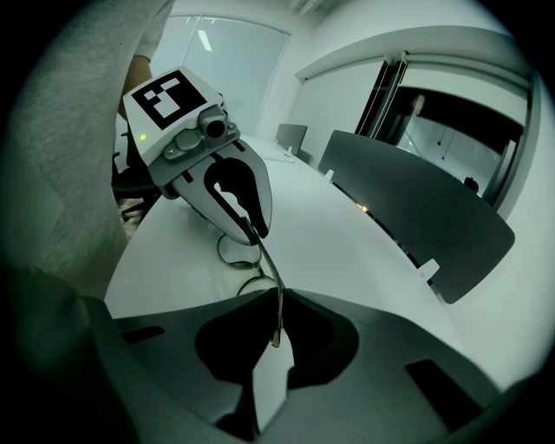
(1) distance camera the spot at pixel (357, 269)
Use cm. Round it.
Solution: 20
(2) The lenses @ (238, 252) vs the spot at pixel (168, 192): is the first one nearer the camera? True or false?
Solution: False.
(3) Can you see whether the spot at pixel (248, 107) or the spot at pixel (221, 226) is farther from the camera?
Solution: spot at pixel (248, 107)
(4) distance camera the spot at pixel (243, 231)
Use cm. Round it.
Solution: 13
